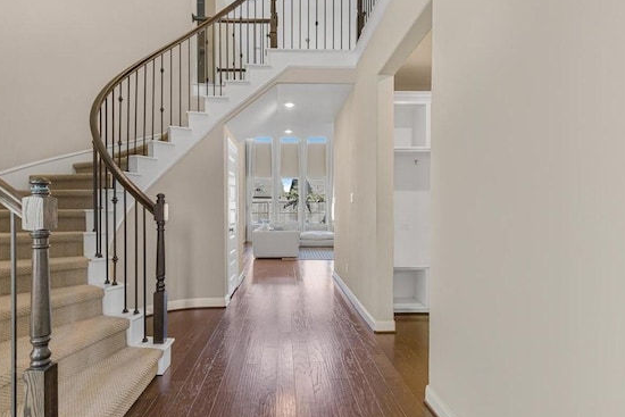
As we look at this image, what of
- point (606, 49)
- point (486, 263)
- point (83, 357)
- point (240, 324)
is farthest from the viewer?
point (240, 324)

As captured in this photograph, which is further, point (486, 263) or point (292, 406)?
point (292, 406)

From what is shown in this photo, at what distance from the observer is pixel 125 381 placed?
207cm

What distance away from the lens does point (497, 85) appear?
1.56 m

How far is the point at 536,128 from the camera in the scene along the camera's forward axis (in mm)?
1323

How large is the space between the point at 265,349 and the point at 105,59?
4045mm

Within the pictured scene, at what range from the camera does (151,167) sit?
12.9 feet

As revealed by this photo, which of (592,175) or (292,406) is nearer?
(592,175)

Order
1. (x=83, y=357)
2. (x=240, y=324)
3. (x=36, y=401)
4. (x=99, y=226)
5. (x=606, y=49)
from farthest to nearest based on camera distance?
(x=240, y=324) → (x=99, y=226) → (x=83, y=357) → (x=36, y=401) → (x=606, y=49)

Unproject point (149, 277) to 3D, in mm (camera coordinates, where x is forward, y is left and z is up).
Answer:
(3880, 1743, -738)

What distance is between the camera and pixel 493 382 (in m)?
1.57

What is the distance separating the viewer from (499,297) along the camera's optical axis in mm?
1537

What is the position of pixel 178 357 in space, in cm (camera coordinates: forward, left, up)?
(282, 104, -115)

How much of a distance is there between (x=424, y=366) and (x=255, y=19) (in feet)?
13.2

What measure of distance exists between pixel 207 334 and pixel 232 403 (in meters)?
1.26

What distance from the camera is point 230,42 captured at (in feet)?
23.6

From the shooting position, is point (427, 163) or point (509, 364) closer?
point (509, 364)

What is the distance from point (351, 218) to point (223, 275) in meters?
1.70

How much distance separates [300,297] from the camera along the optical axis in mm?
4792

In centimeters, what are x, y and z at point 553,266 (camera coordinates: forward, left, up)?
(123, -77, -19)

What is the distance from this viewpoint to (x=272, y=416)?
6.79ft

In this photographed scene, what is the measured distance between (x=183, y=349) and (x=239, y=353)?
1.56ft

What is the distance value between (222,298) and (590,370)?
12.2 feet
